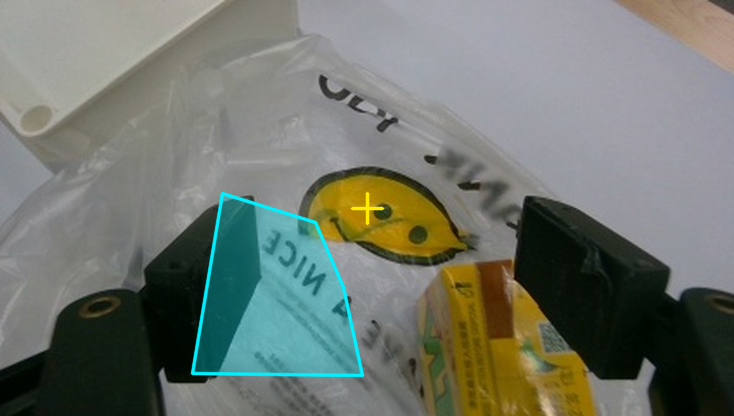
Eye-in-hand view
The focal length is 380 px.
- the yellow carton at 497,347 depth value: 4.5 inches
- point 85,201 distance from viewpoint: 7.5 inches
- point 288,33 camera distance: 10.7 inches
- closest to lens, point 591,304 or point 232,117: Point 591,304
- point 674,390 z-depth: 2.4 inches
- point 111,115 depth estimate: 8.1 inches
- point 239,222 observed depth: 3.5 inches
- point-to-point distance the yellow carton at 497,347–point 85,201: 8.0 inches
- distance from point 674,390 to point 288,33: 11.2 inches
